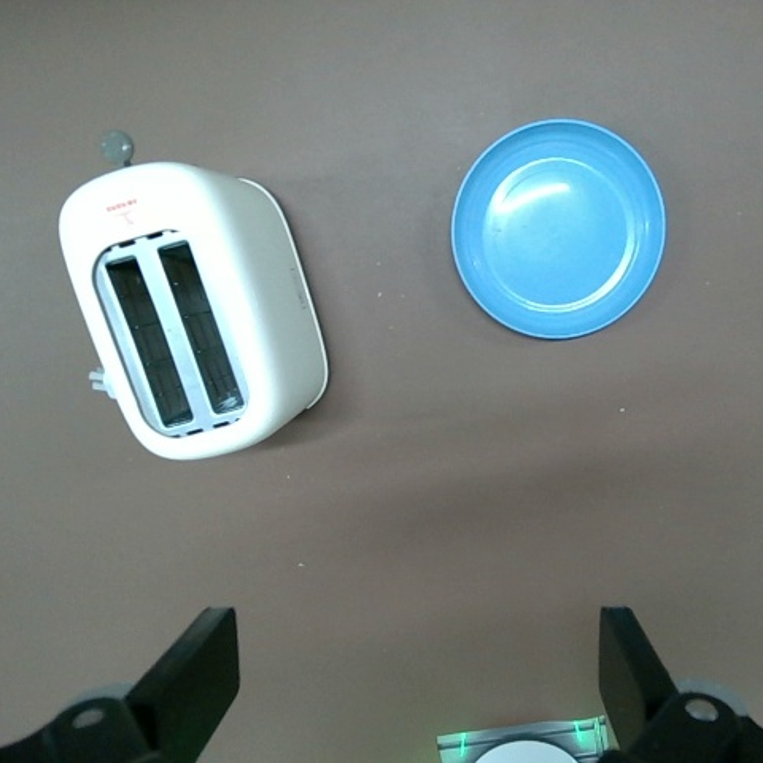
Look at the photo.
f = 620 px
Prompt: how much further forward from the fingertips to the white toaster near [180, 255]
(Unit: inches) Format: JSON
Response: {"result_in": 12.7}

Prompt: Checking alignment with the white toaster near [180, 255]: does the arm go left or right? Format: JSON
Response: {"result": "left"}

